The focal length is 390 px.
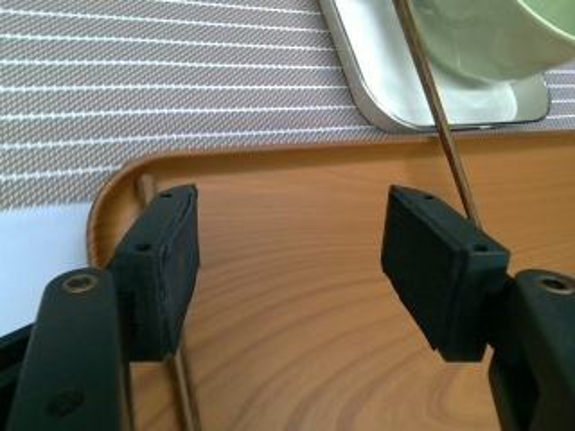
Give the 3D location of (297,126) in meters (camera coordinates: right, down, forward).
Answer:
(0.005, -0.045, 0.196)

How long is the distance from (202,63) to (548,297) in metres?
0.169

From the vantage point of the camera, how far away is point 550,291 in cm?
7.2

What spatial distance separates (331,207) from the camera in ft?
0.606

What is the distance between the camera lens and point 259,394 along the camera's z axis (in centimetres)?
14.5

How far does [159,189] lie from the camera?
0.505 ft

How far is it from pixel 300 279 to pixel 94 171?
9.5 centimetres

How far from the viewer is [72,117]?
0.505ft

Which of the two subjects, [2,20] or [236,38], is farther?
[236,38]

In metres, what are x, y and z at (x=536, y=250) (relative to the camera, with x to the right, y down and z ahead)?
(0.140, 0.020, 0.227)

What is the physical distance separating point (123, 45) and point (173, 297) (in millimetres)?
141

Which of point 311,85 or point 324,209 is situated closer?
point 324,209

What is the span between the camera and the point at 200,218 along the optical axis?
0.159 m

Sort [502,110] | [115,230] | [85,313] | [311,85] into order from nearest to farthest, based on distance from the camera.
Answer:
[85,313] → [115,230] → [311,85] → [502,110]

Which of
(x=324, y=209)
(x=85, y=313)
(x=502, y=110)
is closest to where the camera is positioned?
(x=85, y=313)

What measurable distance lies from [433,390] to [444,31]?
184 mm

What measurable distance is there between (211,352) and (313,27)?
0.183 m

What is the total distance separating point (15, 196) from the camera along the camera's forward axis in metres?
0.137

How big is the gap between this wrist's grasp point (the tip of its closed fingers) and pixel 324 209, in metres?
0.072

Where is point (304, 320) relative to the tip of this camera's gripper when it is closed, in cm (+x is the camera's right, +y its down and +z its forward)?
(0.3, 4.1, 4.9)

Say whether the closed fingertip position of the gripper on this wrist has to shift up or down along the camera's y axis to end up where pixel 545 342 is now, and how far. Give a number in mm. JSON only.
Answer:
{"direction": "down", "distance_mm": 17}

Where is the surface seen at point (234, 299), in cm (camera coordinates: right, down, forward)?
(-2.1, 3.3, 15.3)

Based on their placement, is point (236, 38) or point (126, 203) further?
point (236, 38)

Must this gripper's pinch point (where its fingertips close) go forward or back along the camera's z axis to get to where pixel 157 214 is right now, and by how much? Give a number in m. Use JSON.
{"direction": "back", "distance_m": 0.025}

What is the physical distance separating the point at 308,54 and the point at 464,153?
0.105m

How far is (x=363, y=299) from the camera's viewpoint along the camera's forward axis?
0.573 feet

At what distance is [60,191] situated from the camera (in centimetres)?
14.4
